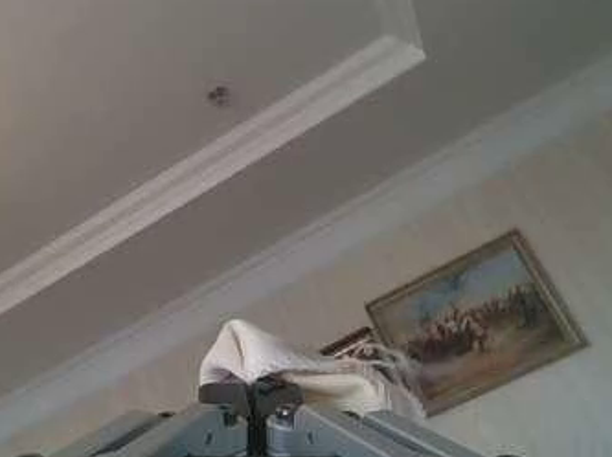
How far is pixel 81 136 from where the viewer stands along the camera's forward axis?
249.3 cm

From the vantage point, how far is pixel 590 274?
11.254ft

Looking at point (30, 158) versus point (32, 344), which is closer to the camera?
point (30, 158)

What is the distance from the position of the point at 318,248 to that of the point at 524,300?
1018 millimetres

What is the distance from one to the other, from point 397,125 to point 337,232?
75.6cm

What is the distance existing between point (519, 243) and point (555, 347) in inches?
19.94

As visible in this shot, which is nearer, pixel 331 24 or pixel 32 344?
pixel 331 24

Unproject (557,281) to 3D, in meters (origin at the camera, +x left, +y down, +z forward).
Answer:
(-1.136, 0.244, 3.458)

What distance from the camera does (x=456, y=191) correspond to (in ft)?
12.123

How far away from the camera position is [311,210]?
3.605 metres

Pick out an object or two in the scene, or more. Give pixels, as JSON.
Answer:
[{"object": "cream cloth", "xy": [282, 362]}]

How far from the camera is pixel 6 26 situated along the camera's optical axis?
6.272ft

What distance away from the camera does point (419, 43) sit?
9.043ft

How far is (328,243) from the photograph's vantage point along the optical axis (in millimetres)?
3798

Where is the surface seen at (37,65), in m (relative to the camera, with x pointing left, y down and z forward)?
(0.810, -0.497, 2.092)

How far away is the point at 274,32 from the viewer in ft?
8.168

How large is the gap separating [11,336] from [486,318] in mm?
2258
